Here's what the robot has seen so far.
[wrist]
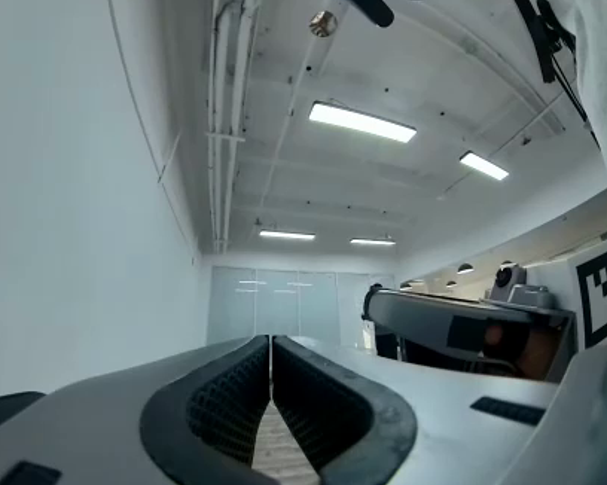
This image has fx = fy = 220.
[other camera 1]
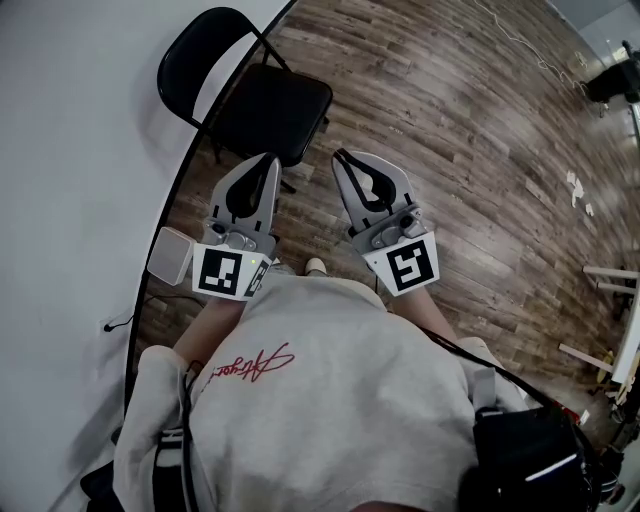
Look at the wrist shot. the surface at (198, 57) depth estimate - 1.7 metres
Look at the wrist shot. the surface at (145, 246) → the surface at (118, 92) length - 1.1 metres
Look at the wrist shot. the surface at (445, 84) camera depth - 2.3 metres
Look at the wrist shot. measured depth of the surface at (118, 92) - 0.7 metres
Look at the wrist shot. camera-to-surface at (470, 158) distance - 2.5 metres
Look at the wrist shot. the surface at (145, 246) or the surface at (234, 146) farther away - The surface at (234, 146)
